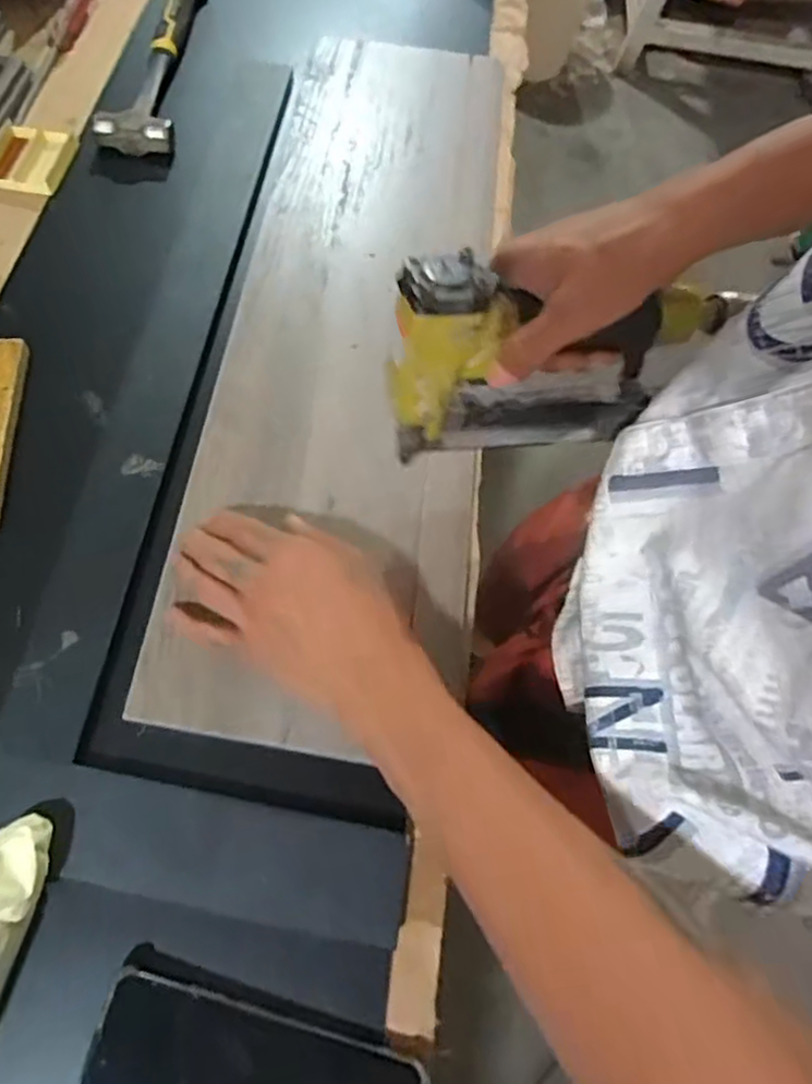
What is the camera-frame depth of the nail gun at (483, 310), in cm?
41.6
